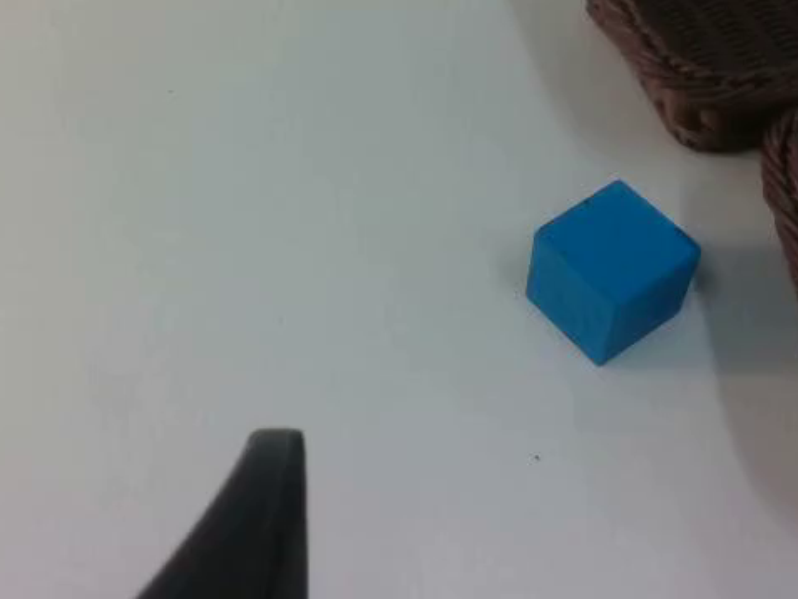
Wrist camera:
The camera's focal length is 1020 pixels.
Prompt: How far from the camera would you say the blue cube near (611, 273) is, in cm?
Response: about 42.1 cm

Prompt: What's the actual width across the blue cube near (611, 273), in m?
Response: about 0.067 m

